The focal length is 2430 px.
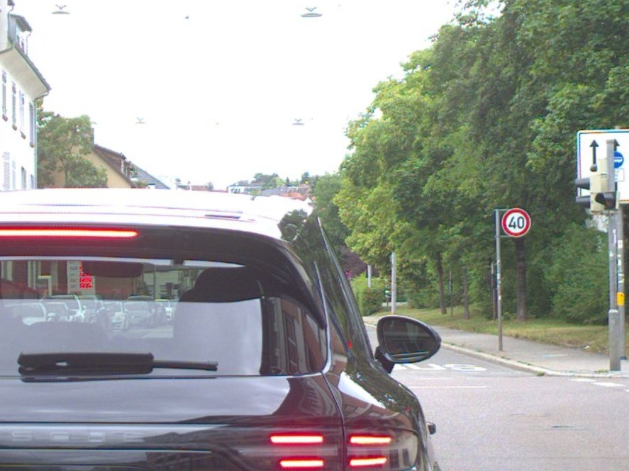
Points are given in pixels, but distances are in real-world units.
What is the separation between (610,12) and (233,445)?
1563 inches

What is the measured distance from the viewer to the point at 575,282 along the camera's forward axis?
72.6 meters

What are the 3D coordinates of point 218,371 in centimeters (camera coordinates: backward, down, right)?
(-549, 30, -22)

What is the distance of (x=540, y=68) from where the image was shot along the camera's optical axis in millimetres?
54010

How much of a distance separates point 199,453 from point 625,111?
38.7 m

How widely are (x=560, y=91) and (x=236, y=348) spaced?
153 feet

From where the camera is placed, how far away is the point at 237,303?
541 centimetres

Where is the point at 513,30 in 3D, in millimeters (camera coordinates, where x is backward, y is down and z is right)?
(-55655, -4653, 4555)

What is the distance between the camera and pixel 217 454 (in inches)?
210

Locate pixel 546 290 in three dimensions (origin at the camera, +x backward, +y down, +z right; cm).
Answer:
(-7571, 172, 723)

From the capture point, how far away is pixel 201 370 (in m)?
5.39

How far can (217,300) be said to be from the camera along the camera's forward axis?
18.2 feet

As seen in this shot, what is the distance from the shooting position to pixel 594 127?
43.9 metres

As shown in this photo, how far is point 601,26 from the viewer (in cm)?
4423

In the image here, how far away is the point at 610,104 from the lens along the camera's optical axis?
144ft
